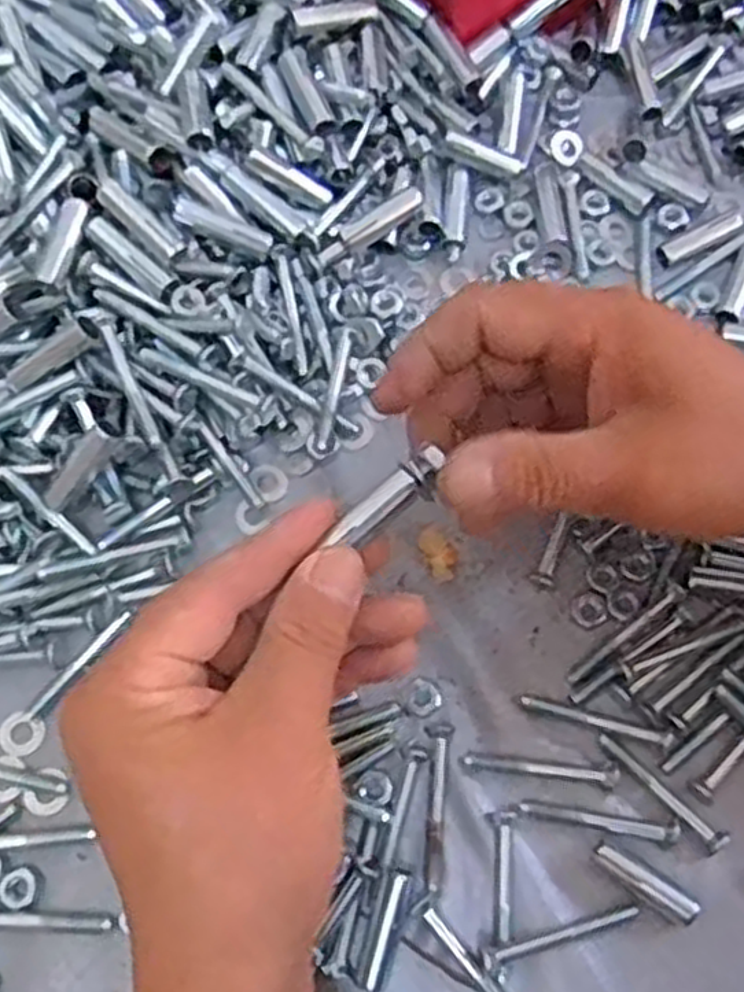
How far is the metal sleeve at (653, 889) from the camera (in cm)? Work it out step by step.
Edges: (596, 846), (694, 920)
Physical size ≈ 4.3 cm
Size in the image = √((694 − 596)² + (920 − 846)²) = 123 px
Focal length ≈ 950 px
Depth = focal length × physical size / size in the image = 950 × 4.3 / 123 = 33.2 cm
